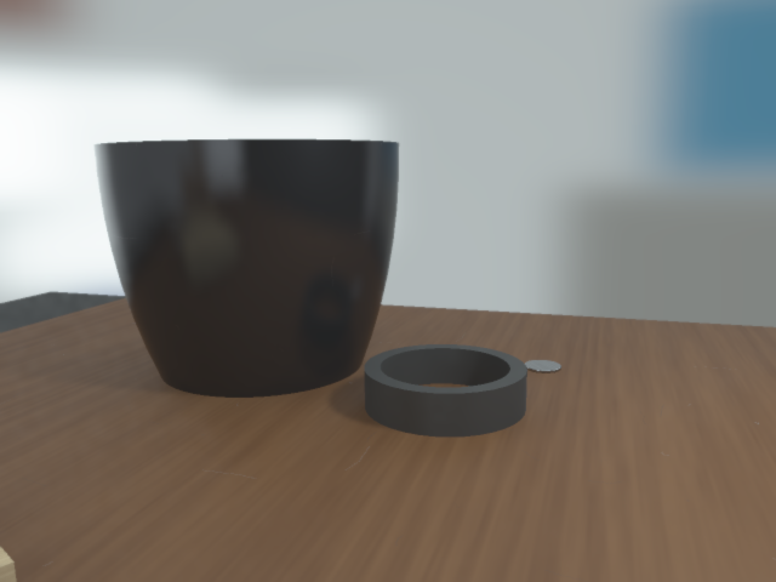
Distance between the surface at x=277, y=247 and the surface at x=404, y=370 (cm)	11.5 centimetres
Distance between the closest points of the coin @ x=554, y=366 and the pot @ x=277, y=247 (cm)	10.8 centimetres
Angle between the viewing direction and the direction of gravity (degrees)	79°
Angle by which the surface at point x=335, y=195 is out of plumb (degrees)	4°
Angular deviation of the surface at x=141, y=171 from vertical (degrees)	1°
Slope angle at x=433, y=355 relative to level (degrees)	90°
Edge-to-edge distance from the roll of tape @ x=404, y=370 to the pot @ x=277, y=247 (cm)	2.3 centimetres
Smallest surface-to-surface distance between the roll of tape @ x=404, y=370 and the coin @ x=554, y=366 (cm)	4.2 centimetres
